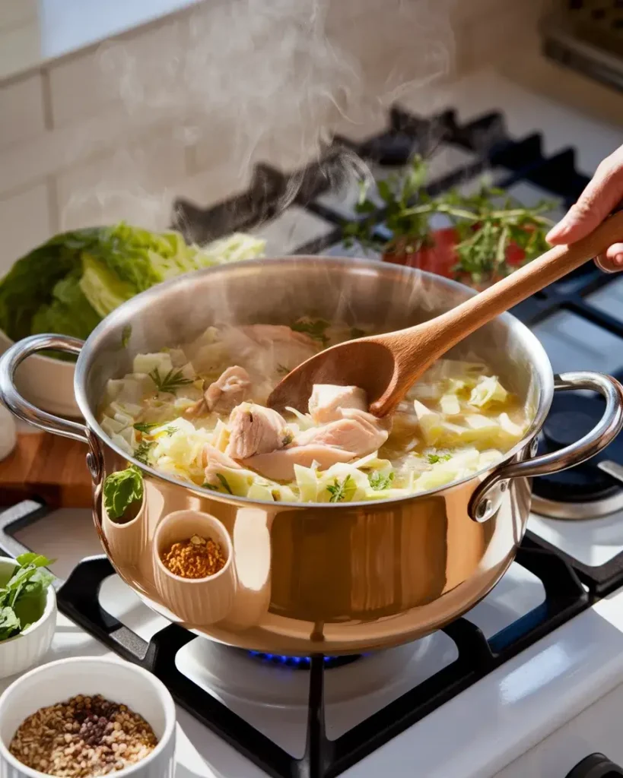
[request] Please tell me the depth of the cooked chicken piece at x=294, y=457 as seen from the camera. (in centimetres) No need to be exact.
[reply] 87 cm
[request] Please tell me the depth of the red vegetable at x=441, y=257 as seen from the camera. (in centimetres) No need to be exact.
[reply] 114 cm
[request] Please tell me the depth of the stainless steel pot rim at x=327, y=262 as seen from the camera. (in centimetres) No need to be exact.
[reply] 95 cm
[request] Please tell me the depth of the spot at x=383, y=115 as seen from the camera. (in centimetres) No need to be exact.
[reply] 133 cm
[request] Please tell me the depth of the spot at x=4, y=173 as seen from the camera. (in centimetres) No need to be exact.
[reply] 115 cm
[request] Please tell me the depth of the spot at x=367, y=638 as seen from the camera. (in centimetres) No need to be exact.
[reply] 81 cm
